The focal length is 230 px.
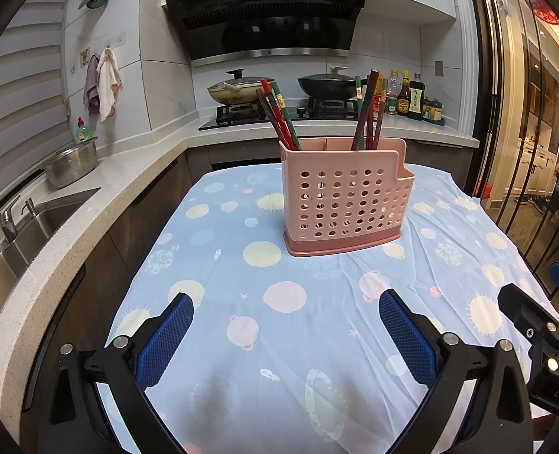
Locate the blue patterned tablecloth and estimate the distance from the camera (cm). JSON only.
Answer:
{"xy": [284, 318], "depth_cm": 23.3}

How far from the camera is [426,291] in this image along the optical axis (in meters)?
0.24

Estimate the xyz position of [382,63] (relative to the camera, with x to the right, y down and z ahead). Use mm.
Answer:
(620, -997, 1026)

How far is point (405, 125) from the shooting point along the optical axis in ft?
2.65

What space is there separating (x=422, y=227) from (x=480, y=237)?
13.5 cm

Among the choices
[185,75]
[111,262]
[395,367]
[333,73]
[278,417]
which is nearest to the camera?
[278,417]

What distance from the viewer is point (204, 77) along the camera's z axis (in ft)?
3.54

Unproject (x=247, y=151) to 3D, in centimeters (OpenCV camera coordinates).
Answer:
(-11.8, -27.6, 80.1)

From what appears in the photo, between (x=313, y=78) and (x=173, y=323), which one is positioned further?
(x=313, y=78)

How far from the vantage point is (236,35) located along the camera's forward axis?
2.815 feet

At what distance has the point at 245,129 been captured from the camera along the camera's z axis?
74.8 centimetres

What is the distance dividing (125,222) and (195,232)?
0.728 feet

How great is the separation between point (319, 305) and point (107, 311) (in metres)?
0.41

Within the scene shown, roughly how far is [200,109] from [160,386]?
4.576 feet

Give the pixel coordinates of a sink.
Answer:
(42,214)

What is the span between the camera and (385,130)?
2.439 feet

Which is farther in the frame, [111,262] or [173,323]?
[111,262]

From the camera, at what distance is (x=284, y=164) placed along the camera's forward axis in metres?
0.25

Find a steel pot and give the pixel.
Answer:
(72, 164)

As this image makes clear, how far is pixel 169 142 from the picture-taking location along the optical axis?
2.386 ft

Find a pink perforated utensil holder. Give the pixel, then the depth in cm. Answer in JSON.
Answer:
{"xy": [345, 203], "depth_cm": 27.1}
